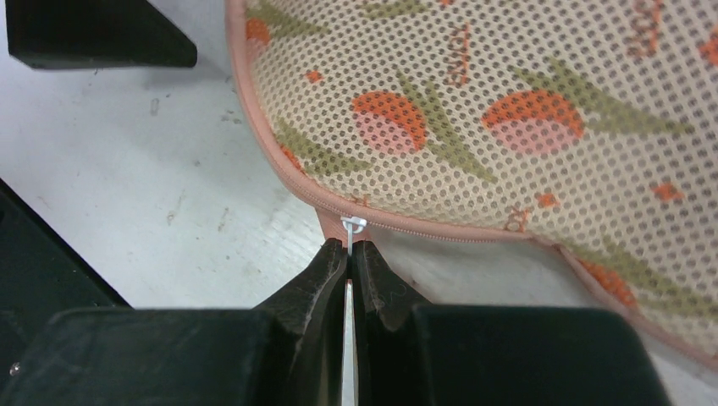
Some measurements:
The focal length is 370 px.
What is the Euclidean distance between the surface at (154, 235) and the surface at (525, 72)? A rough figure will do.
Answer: 21 cm
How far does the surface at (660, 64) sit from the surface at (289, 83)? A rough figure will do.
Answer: 14 cm
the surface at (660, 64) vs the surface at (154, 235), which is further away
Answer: the surface at (154, 235)
